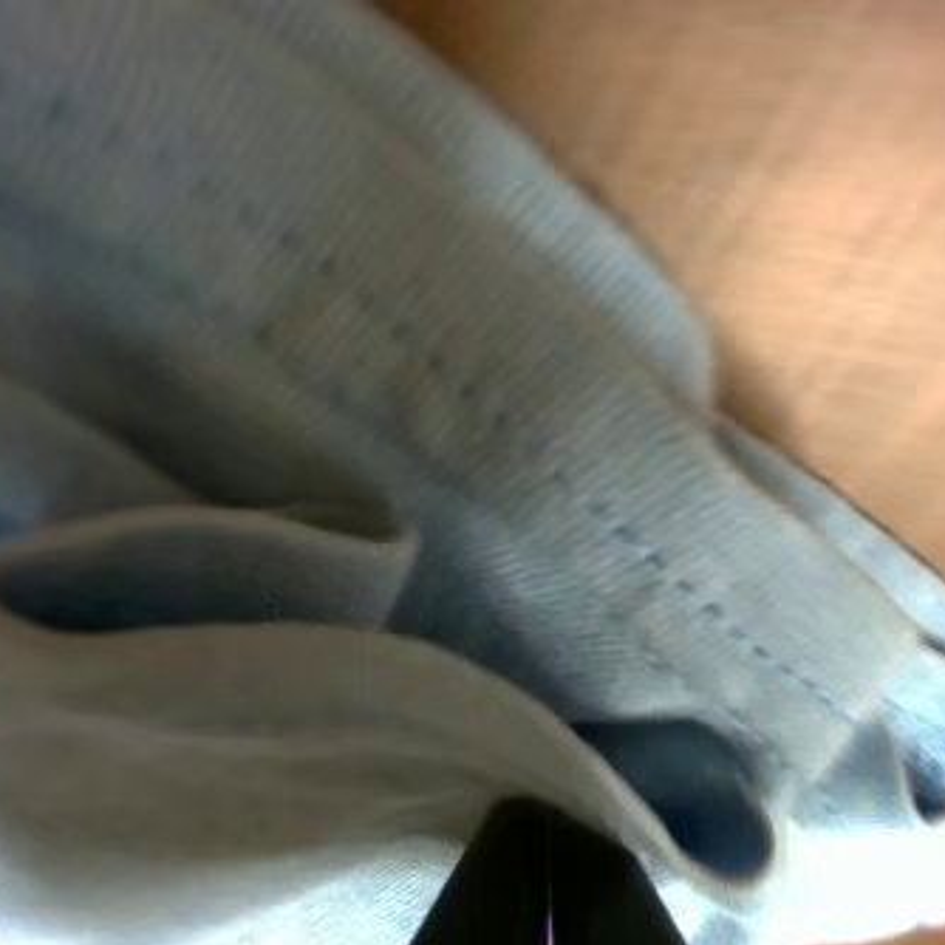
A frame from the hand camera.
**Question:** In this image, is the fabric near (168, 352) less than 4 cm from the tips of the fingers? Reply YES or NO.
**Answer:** NO

